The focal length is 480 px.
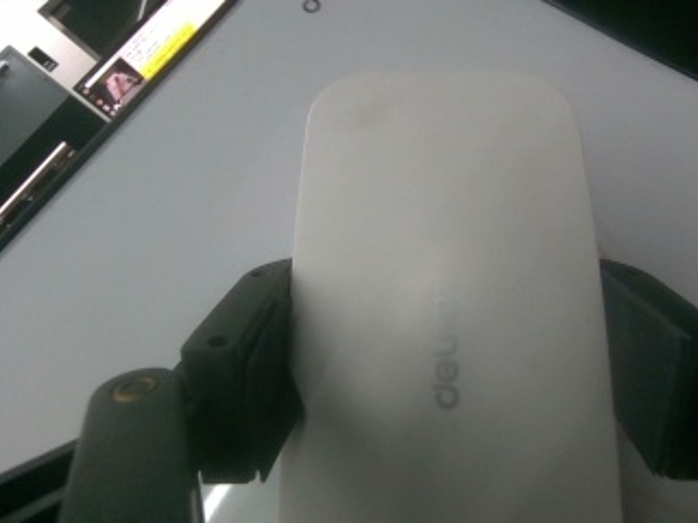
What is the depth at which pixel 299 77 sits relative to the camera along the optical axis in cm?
14.3

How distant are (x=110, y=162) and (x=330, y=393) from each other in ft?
0.326

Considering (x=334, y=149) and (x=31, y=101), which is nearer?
(x=334, y=149)

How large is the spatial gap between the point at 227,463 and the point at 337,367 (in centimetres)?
2.4

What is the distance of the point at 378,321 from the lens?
0.089 meters

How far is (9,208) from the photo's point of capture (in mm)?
1480

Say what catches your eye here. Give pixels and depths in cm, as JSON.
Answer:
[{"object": "board", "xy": [149, 251], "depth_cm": 13.5}, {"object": "white eraser", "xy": [446, 303], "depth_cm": 8.8}]

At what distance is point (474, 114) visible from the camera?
97 millimetres

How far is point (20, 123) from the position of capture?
12.195 feet

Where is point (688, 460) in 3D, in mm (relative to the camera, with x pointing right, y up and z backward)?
(51, -30, -67)

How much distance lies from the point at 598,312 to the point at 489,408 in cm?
2.7

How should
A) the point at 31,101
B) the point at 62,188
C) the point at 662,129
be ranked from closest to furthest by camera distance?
the point at 662,129 < the point at 62,188 < the point at 31,101

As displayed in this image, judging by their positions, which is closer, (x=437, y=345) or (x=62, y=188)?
(x=437, y=345)

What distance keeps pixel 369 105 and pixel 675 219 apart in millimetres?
85

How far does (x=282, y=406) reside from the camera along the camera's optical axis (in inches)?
3.35

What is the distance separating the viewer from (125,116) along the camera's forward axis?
0.145m

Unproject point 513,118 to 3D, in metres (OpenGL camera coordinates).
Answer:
(0.034, 0.030, -0.096)

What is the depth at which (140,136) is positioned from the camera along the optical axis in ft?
0.470
